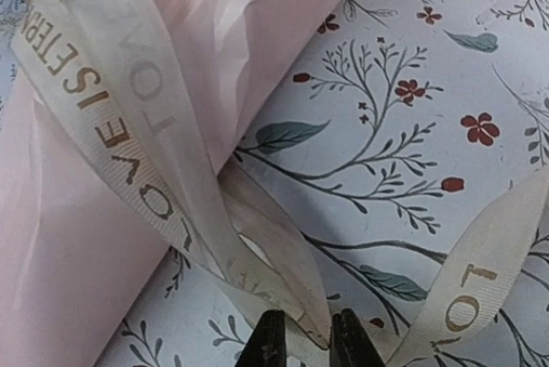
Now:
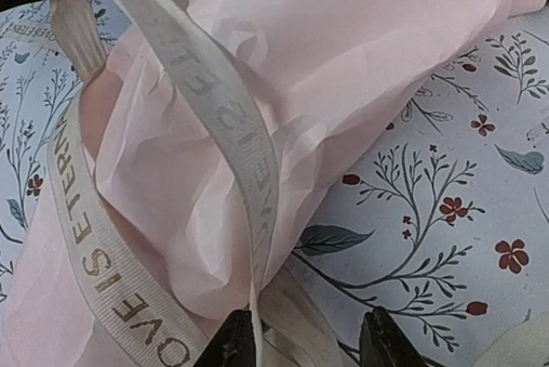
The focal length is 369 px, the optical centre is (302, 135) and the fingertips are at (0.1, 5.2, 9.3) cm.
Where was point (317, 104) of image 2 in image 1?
out of view
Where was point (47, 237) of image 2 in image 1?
[7, 166]
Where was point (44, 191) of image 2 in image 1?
[6, 120]
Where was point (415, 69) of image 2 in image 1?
out of view
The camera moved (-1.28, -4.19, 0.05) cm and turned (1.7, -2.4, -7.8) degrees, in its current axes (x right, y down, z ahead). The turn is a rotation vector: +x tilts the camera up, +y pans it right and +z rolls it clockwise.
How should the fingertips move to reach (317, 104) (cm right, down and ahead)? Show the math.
Match in image 1: out of view, so can't triangulate
Depth by eye ≈ 11.4 cm
Right of the camera = (x - centre x) × depth / focal length = (317 - 302) × 11.4 / 369 = 0.5 cm
Down from the camera = (y - centre y) × depth / focal length = (104 - 135) × 11.4 / 369 = -1.0 cm
From the fingertips = (right, down, depth) - fingertips = (0.5, -1.0, 11.4) - (0.1, 5.2, 9.3) = (0.4, -6.2, 2.1) cm
Between the fingers? no
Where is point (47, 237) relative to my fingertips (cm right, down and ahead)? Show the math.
Match in image 1: (7, 166)
Lens distortion: too large to triangulate
Depth by eye ≈ 12.3 cm
Right of the camera ≈ -10.5 cm
Down from the camera ≈ 4.2 cm
From the fingertips = (right, down, depth) - fingertips = (-10.5, 4.2, 12.3) - (0.1, 5.2, 9.3) = (-10.6, -1.0, 3.0) cm
Between the fingers? no
